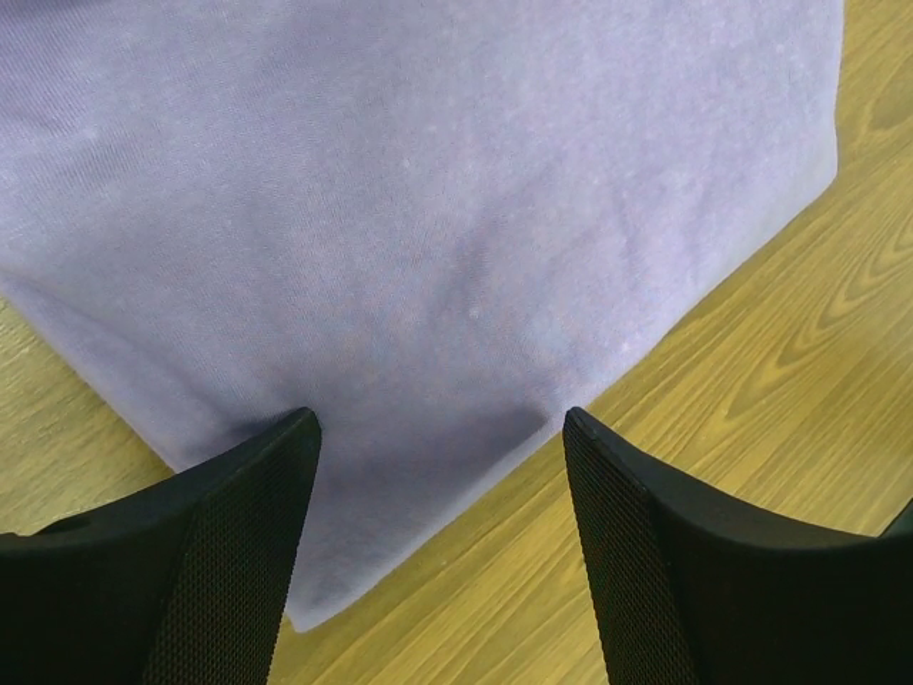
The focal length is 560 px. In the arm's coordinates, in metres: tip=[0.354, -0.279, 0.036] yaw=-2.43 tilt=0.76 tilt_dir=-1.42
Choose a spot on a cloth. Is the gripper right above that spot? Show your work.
Cloth: at (414, 220)
Going straight down, the gripper lands at: (421, 408)
Gap right in the image ≈ -0.002 m
Gap up in the image ≈ 0.052 m
Image right, in the arm's axes = (cos(yaw), sin(yaw)) = (cos(-2.43), sin(-2.43)) = (-0.757, -0.653)
Image up, in the arm's axes = (-sin(yaw), cos(yaw)) = (0.653, -0.757)
Move = gap right × image right + gap up × image up = -0.002 × (-0.757, -0.653) + 0.052 × (0.653, -0.757) = (0.035, -0.038) m
Goal = tip + move = (0.354, -0.279) + (0.035, -0.038) = (0.389, -0.317) m
Distance to move = √(0.035² + (-0.038)²) = 0.052 m
Lined up (within 0.02 m)? 0.052 ≥ 0.02, so no
